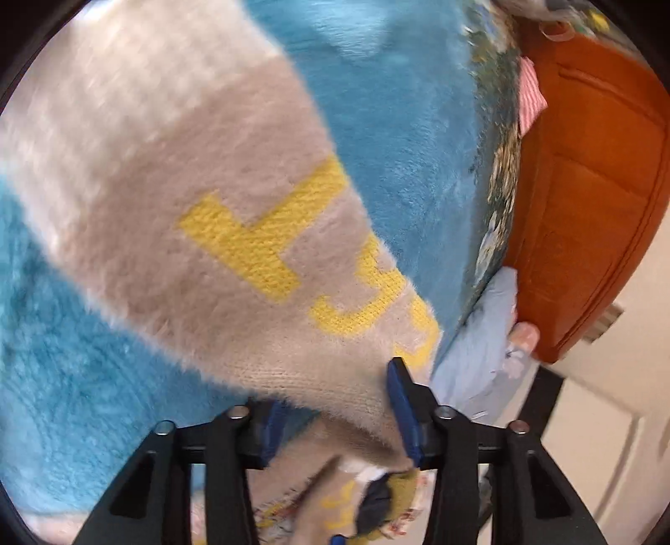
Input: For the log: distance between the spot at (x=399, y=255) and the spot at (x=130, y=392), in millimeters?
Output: Roughly 177 millimeters in a straight line.
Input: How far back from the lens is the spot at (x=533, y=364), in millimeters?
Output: Maybe 1491 millimeters.
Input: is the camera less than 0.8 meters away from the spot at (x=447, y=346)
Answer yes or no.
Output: Yes.
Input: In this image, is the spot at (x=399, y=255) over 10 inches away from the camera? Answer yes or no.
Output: No.
